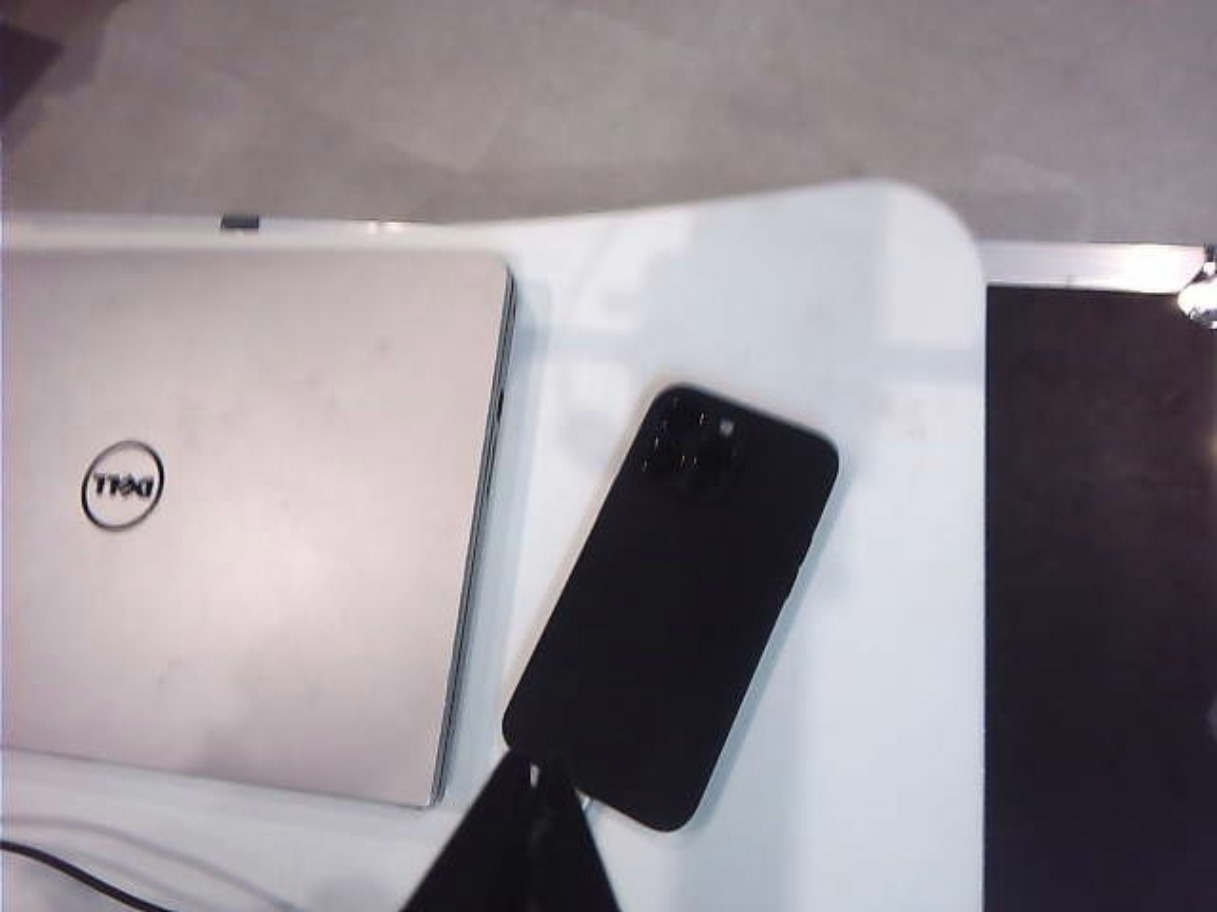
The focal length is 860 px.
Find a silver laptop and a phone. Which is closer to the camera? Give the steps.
Silver laptop: at (251, 426), depth: about 37.6 cm
Phone: at (632, 688), depth: about 32.8 cm
Compare the depths: 32.8 < 37.6
Closer: phone
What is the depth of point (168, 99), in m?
1.37
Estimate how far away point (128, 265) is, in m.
0.41
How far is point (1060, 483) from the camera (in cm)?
50.4
